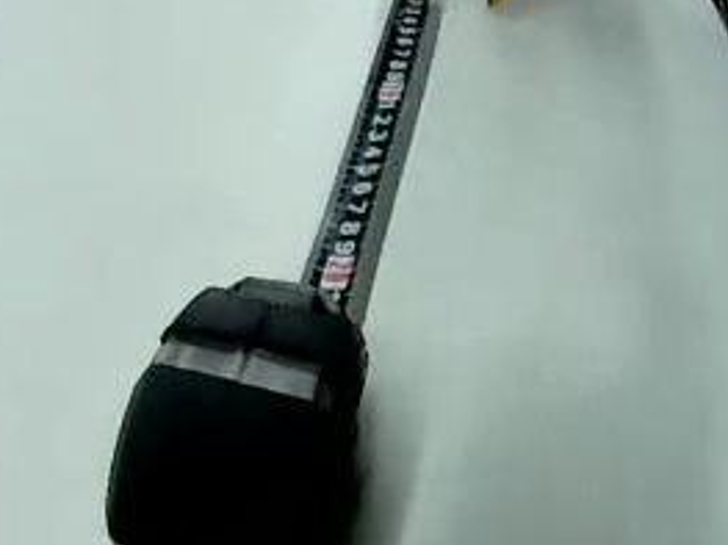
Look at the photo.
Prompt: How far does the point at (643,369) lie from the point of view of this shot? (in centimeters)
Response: 21.2 cm or so.

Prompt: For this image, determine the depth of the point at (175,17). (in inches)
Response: It's roughly 12.2 in from the lens.

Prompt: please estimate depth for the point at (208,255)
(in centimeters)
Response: 22.3 cm.

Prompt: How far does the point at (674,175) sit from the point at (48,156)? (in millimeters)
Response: Close to 311 mm.

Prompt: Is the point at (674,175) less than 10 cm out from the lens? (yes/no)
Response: No.

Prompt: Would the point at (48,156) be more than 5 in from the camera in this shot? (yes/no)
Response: Yes.

